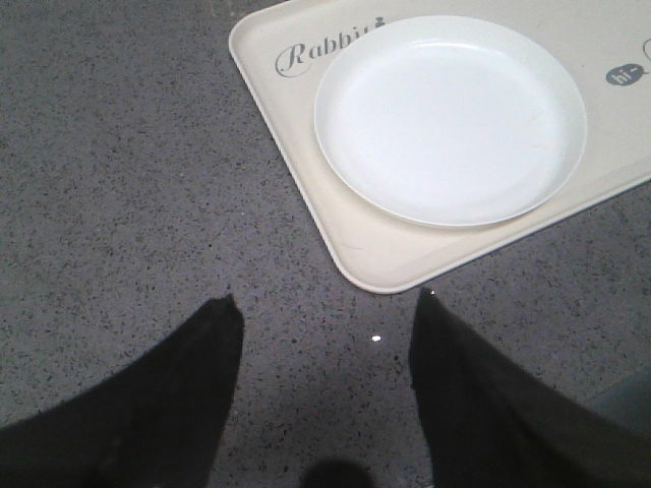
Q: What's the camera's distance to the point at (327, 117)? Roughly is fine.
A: The z-distance from the camera to the point at (327, 117) is 14 in.
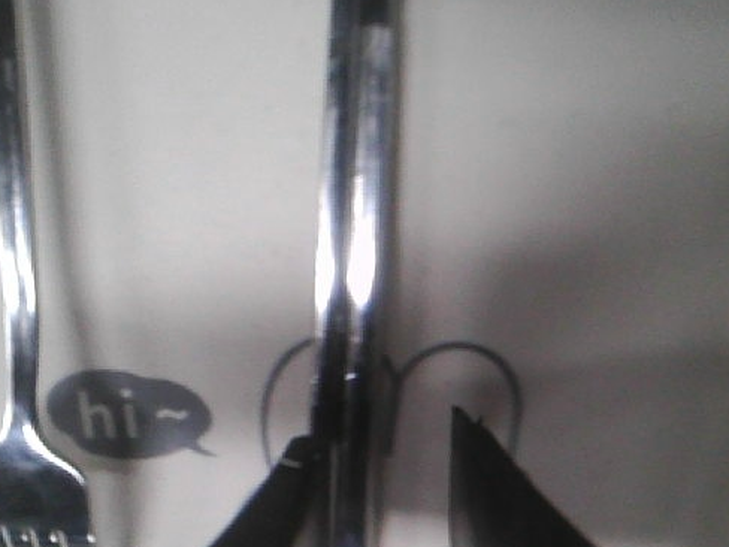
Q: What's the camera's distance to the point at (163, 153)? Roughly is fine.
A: The z-distance from the camera to the point at (163, 153) is 5 in.
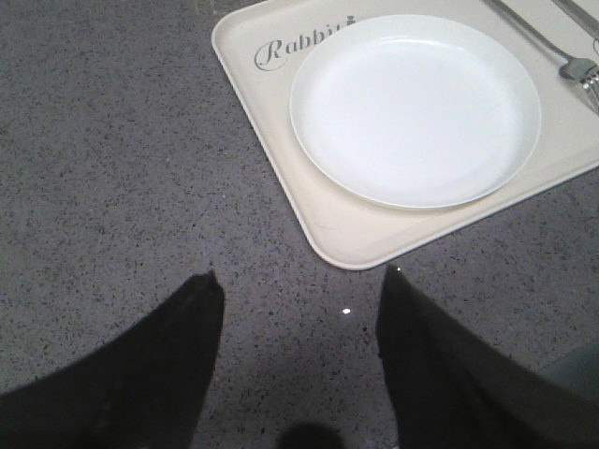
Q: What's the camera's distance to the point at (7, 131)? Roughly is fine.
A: The z-distance from the camera to the point at (7, 131) is 15 in.
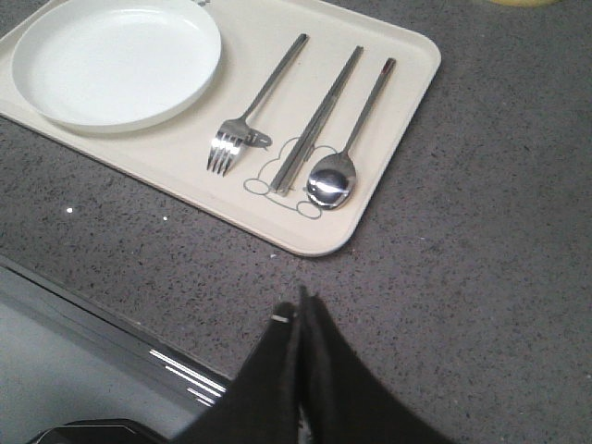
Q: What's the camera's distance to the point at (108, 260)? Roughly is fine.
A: The z-distance from the camera to the point at (108, 260) is 13 in.
